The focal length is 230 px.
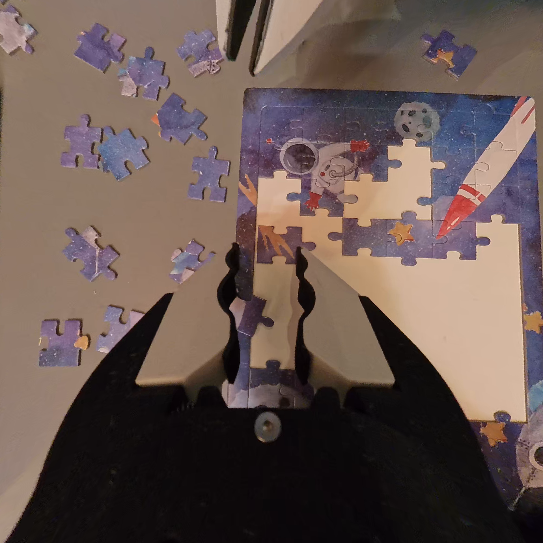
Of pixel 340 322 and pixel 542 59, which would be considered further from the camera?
pixel 542 59

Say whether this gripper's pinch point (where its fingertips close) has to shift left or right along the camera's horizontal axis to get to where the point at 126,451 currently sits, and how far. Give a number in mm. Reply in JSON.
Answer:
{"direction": "left", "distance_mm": 29}

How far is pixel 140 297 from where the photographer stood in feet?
0.532

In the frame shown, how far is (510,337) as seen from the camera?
0.157m

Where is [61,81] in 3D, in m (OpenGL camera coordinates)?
(-0.161, 0.145, -0.174)

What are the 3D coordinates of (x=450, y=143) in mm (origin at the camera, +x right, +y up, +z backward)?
(132, 94, -168)

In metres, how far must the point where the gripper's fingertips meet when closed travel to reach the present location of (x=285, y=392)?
0.098

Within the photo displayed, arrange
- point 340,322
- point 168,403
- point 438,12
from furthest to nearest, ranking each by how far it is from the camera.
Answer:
point 438,12, point 340,322, point 168,403

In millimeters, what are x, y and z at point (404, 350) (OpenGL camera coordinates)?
(42, -25, -72)

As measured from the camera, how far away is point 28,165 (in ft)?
0.555

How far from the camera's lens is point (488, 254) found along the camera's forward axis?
162mm

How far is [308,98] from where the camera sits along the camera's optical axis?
17.2 centimetres

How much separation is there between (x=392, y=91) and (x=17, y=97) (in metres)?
0.284

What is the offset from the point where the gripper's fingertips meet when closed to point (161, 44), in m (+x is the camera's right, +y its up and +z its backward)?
(-0.085, 0.161, -0.024)

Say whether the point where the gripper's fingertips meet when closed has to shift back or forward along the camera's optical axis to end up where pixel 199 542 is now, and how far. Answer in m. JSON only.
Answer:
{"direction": "back", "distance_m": 0.116}

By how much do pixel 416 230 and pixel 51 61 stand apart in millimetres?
303

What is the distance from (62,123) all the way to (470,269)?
31.8 centimetres

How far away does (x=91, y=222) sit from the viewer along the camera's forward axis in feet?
0.548

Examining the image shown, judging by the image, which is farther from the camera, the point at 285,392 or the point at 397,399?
the point at 285,392

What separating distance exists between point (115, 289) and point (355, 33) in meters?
0.263

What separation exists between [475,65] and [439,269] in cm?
15.9

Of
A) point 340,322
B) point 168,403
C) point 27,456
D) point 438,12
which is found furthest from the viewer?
point 438,12

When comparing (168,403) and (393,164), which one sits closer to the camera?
(168,403)

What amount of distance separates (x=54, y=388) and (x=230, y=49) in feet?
0.733

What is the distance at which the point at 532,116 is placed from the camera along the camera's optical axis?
0.554 ft

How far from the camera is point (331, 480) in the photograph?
4.3 cm

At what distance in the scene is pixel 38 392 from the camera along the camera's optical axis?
0.157m
